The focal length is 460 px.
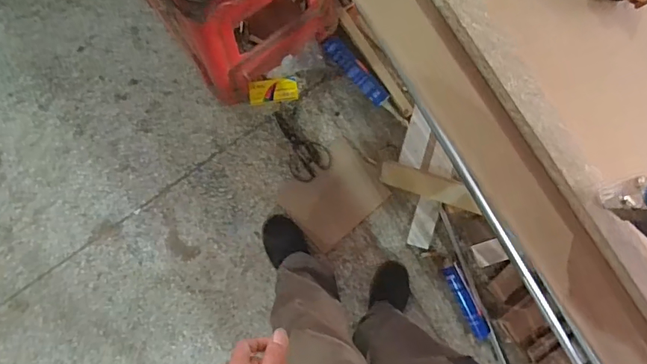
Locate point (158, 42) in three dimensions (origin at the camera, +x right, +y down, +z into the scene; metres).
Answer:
(-0.435, -0.369, 1.203)

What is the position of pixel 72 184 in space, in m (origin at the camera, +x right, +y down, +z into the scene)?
(-0.664, 0.008, 1.198)

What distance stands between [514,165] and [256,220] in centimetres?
97.3

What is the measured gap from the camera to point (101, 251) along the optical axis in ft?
3.924

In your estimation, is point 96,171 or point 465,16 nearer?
point 465,16

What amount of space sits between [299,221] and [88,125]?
613mm

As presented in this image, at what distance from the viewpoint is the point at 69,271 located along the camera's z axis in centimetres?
118.9

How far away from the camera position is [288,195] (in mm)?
1248

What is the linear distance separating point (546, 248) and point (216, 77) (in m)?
0.868

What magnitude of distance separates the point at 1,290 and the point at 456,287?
1.247 m

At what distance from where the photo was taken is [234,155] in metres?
1.230

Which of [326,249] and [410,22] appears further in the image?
[326,249]

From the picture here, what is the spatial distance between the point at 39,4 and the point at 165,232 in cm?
67.9

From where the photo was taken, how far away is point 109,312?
1215 mm

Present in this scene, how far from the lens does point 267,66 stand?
3.603 feet

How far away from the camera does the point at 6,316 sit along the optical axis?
1214mm

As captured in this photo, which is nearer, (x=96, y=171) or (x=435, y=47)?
(x=435, y=47)

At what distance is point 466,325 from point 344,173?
0.544m

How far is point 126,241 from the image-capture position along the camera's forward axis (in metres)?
1.210

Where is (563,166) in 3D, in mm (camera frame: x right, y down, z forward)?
(167, -11, 319)

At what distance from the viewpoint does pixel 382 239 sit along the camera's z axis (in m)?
1.265
